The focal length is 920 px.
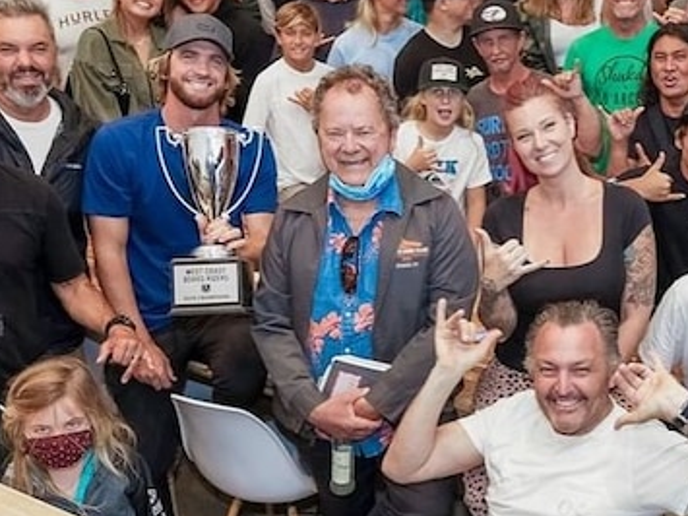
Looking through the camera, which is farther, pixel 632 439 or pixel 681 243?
pixel 681 243

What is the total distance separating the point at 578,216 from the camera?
2657 millimetres

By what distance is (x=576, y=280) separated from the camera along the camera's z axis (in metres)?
2.58

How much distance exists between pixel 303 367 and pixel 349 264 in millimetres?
308

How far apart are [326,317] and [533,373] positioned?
2.39 feet

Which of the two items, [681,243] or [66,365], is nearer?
[66,365]

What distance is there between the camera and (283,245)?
8.50 ft

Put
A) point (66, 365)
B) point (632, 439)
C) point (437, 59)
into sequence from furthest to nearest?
point (437, 59), point (66, 365), point (632, 439)

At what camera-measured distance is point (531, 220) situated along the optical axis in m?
2.74

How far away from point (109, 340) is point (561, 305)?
1269 mm

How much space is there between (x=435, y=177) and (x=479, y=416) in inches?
46.5

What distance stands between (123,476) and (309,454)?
536 mm

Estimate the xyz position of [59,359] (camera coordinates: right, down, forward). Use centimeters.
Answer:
(-69, 26, 247)

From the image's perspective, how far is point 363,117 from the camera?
2.48 m

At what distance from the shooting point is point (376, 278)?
8.35 feet

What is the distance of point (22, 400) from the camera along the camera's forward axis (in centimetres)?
231

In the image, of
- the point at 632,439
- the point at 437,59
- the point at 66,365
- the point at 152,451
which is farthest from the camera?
the point at 437,59

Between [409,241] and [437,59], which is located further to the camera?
[437,59]

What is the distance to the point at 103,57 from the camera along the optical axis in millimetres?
3962

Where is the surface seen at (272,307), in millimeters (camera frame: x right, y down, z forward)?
(-187, 138, 2636)

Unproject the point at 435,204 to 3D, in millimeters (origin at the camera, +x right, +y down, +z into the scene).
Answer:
(255, -146, 2542)

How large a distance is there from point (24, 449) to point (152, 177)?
3.01ft

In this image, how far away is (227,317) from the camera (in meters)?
3.05
